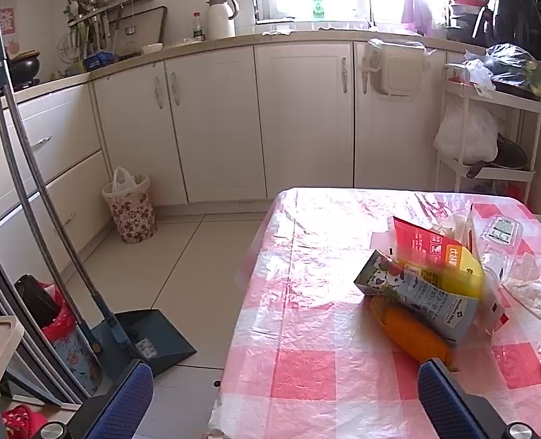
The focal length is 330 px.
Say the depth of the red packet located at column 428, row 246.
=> 292 mm
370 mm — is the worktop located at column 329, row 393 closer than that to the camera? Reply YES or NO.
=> YES
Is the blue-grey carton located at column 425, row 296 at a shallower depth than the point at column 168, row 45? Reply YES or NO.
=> YES
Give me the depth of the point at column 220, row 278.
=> 1109 mm
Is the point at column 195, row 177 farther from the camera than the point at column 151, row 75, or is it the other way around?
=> the point at column 195, row 177
